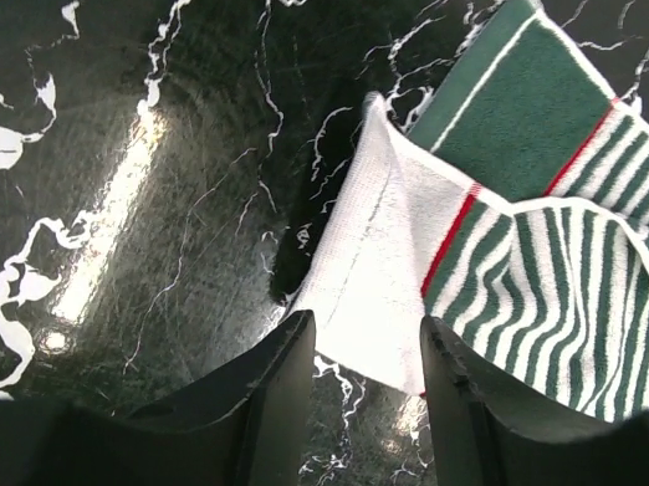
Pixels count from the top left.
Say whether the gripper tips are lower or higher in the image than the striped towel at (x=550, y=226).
Lower
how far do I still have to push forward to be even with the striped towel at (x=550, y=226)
Approx. 10.7 cm
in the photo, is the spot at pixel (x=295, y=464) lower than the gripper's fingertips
Yes
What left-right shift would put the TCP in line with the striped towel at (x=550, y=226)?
Right: 9.9 cm
